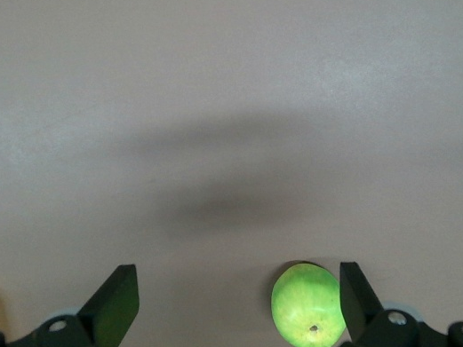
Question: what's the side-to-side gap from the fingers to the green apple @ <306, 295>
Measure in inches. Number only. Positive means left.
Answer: -2.2

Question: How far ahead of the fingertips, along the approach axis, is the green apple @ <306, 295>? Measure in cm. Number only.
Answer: 16.4

